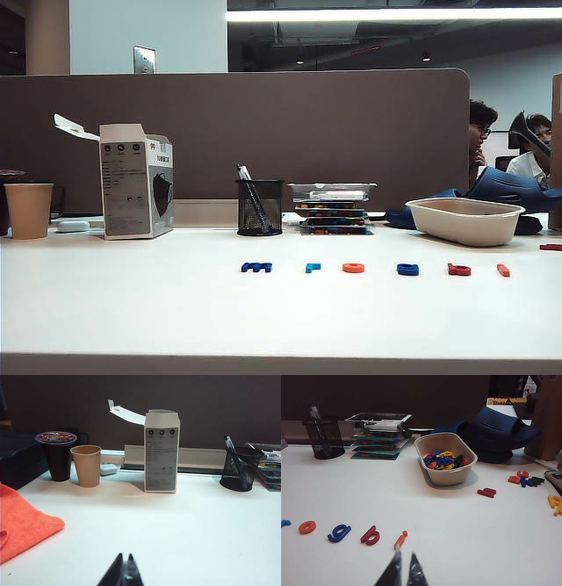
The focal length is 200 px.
What is the Euclidean distance from the gripper fingertips to the letter-filled bowl near [447, 477]?
Options: 12 in | 6 in
-> 12 in
